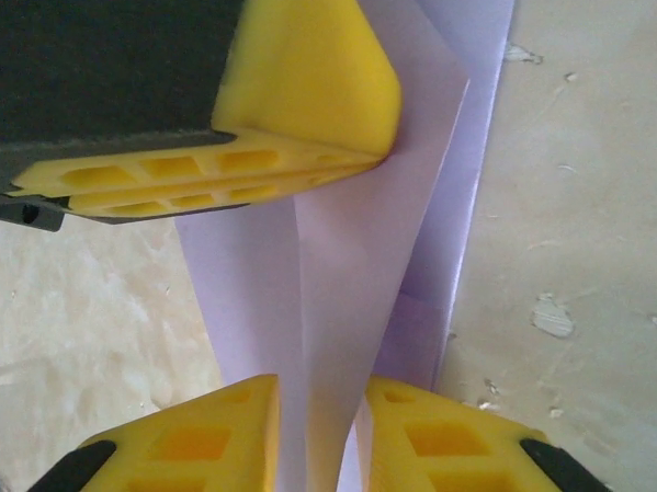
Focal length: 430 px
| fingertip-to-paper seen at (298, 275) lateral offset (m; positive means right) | -0.006 |
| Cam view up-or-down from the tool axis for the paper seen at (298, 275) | up |
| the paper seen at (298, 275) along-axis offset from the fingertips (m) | 0.029 |
